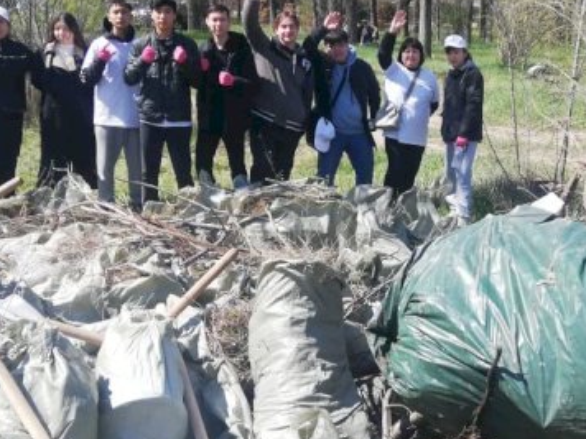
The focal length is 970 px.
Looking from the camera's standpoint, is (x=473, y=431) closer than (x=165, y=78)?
Yes

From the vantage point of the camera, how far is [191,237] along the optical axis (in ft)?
15.9

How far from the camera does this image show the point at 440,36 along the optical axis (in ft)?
103

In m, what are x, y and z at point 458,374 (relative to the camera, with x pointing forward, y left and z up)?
(2.85, -0.49, -0.46)

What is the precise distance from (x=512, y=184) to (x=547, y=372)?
5.04 meters

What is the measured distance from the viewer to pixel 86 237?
4.85 m

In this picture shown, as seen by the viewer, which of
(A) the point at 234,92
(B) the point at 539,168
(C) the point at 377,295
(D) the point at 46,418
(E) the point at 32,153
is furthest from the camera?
(E) the point at 32,153

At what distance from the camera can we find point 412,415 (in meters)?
3.27

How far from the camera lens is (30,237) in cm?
494

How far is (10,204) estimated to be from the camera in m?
5.39

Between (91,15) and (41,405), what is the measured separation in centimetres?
1011

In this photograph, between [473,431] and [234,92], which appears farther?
[234,92]

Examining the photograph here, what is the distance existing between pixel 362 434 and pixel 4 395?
1.23 m

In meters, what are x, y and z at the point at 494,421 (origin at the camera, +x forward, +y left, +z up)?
(2.85, -0.60, -0.60)

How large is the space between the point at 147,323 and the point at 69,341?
0.92ft

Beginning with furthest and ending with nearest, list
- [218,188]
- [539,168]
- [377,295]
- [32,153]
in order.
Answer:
[32,153] → [539,168] → [218,188] → [377,295]

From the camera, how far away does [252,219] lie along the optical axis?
5053 millimetres

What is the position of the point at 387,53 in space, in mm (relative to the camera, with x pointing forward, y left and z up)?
(7720, -753, 1311)

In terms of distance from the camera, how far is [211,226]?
16.2ft

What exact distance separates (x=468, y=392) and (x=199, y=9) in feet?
110

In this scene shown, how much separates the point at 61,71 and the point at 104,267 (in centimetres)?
283

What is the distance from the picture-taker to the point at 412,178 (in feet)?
24.7

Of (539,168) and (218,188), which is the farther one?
(539,168)
